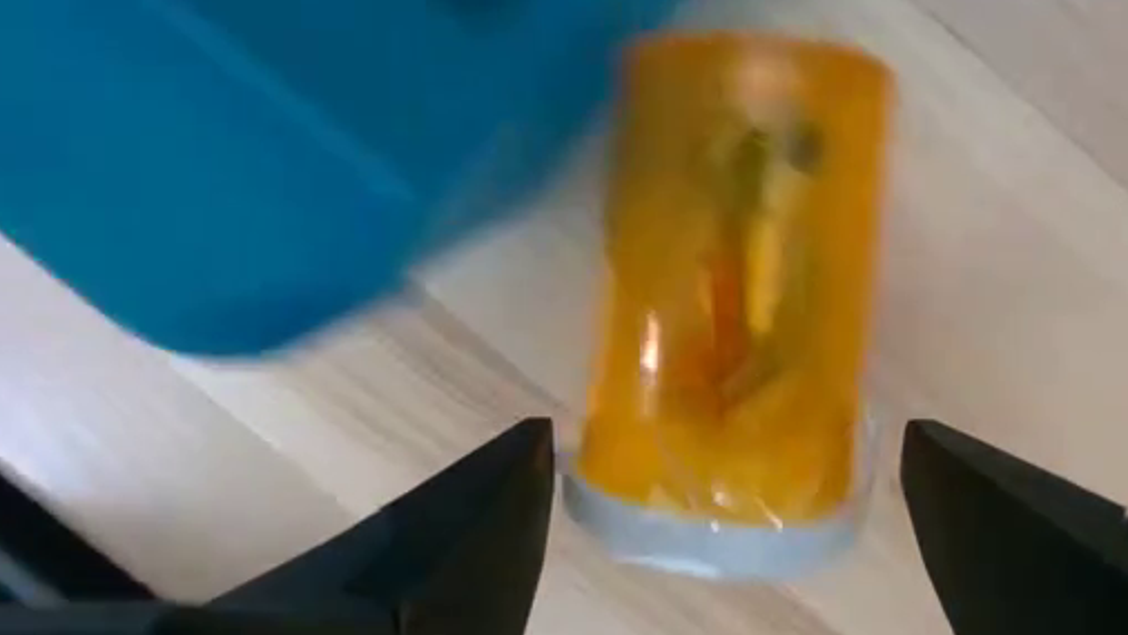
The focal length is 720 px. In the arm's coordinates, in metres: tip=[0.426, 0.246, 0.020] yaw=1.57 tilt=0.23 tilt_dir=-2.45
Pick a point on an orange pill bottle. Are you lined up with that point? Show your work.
Orange pill bottle: at (730, 304)
Spot straight below the gripper: (743, 448)
Error right in the picture: about -0.001 m
Error up in the picture: about 0.024 m
Picture right, in the arm's axes = (cos(yaw), sin(yaw)) = (cos(1.57), sin(1.57)) = (0.001, 1.000)
Picture up, in the arm's axes = (-sin(yaw), cos(yaw)) = (-1.000, 0.001)
Move = error right * picture right + error up * picture up = -0.001 * (0.001, 1.000) + 0.024 * (-1.000, 0.001) = (-0.024, -0.001) m
New position = tip + move = (0.426, 0.246) + (-0.024, -0.001) = (0.402, 0.245) m
Length of the move = sqrt((-0.024)^2 + (-0.001)^2) = 0.024 m
Lined up (within 0.02 m)? 0.024 >= 0.02, so no
